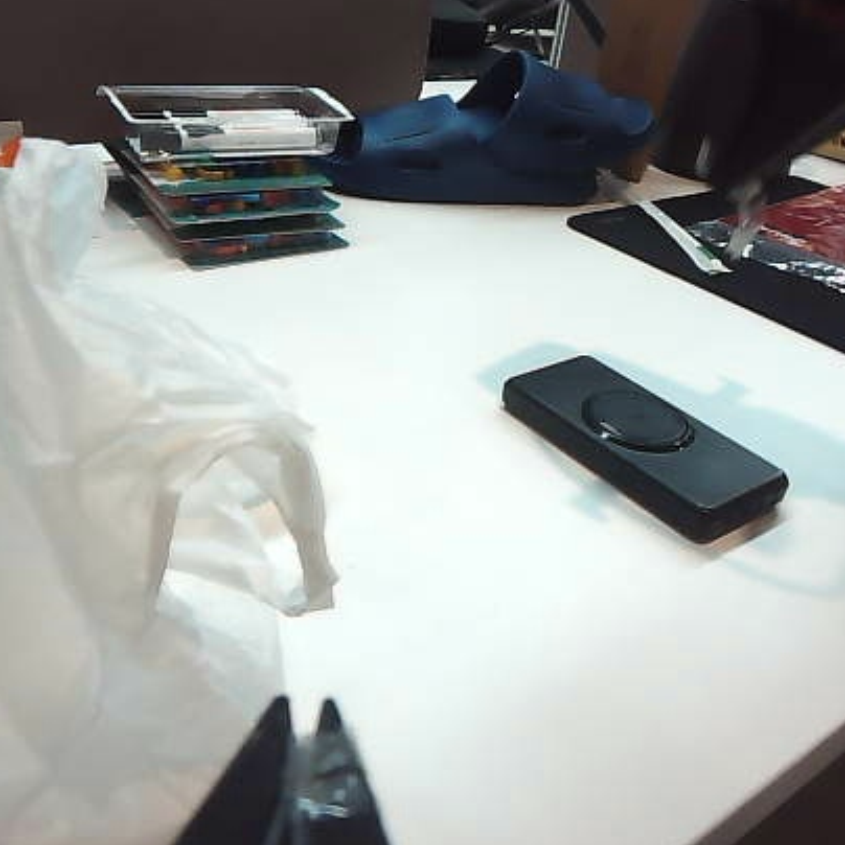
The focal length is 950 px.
The black power bank is at a depth of 46 centimetres.
In this image, the black power bank sits on the gripper's right.
